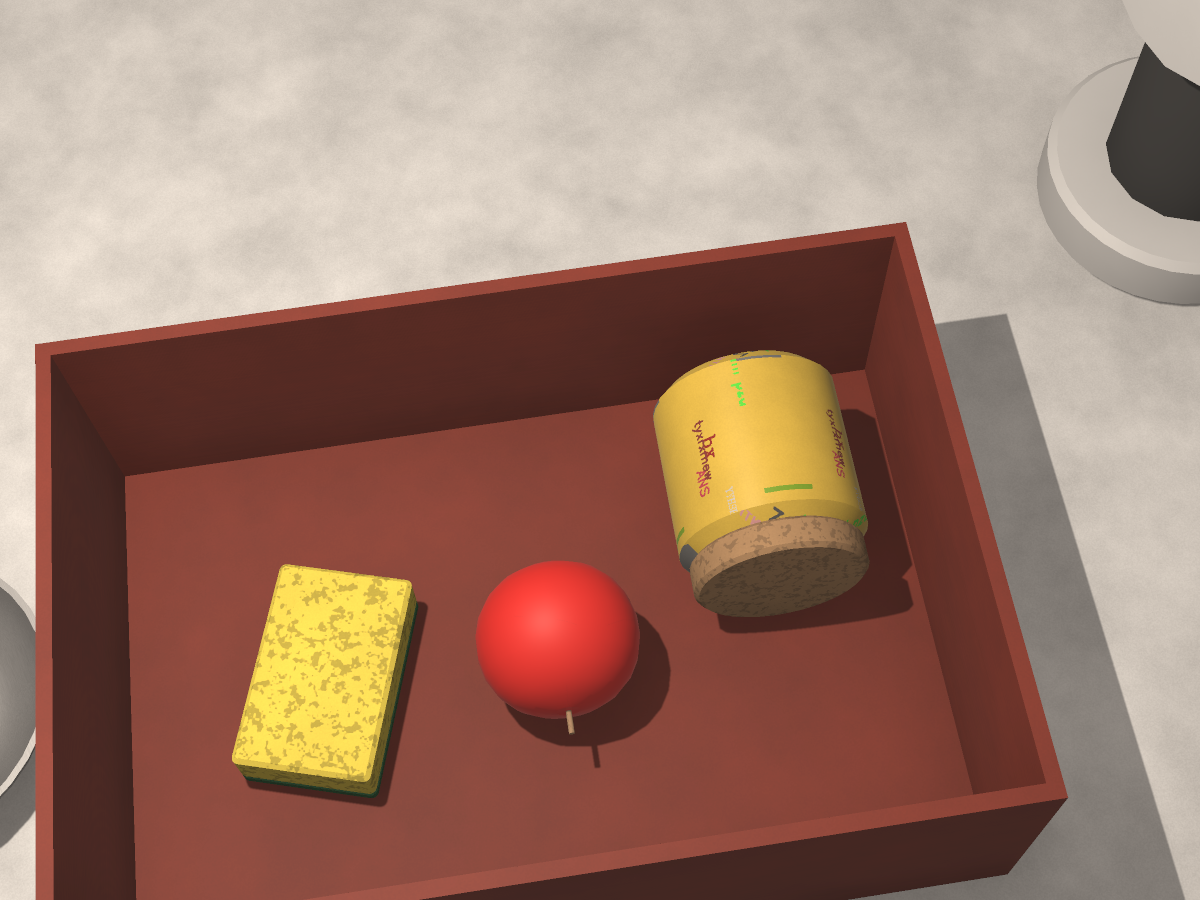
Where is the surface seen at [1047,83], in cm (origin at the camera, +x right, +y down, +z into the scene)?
(24.4, -20.0, 93.6)

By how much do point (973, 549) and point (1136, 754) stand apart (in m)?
0.148

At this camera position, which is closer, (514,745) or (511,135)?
(514,745)

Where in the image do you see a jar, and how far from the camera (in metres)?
(761, 484), 0.733 metres

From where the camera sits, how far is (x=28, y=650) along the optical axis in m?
0.778

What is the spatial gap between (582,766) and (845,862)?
5.50 inches

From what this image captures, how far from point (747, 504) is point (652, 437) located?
11.9 cm

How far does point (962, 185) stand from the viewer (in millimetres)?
907

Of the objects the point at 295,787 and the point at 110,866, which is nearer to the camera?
the point at 110,866

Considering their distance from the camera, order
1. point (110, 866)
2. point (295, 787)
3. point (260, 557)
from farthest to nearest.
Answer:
point (260, 557), point (295, 787), point (110, 866)

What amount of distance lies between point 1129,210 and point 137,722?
537 mm

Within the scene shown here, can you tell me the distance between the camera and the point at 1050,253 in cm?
88.6

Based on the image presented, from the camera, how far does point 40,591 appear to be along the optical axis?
2.241ft

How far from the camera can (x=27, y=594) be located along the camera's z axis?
2.667 feet

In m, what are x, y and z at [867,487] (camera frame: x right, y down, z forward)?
(0.128, 0.018, 0.825)

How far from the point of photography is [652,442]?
2.751ft

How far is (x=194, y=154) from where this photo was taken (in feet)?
3.045

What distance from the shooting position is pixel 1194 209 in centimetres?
84.4
